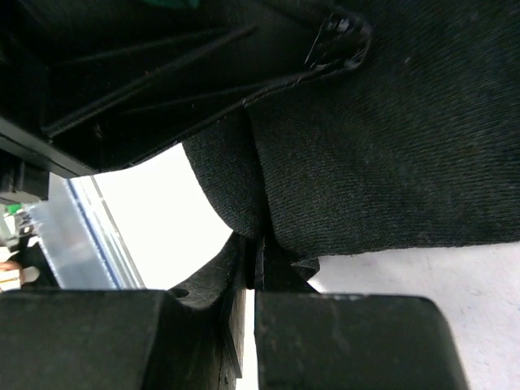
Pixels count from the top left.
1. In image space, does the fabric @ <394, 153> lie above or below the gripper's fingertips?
above
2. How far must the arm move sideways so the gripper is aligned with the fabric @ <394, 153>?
right 5 cm
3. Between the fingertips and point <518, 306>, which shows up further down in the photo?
point <518, 306>
